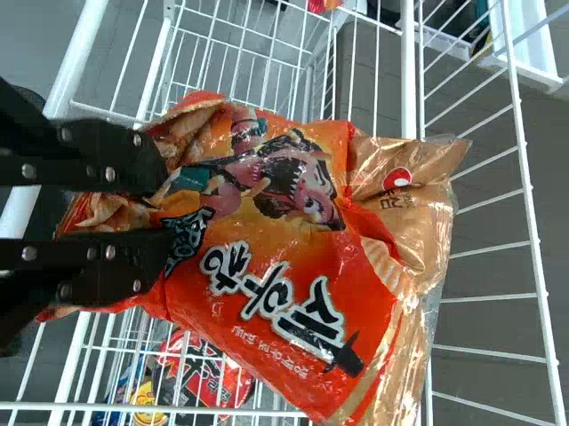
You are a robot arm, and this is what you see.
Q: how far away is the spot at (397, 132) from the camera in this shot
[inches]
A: 21 inches
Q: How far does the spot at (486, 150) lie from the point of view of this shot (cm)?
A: 58 centimetres
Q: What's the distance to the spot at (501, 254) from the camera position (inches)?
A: 21 inches
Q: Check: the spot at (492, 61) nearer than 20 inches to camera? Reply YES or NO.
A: NO
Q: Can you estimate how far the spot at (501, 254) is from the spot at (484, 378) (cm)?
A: 18 centimetres
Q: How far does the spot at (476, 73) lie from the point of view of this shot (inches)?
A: 25 inches
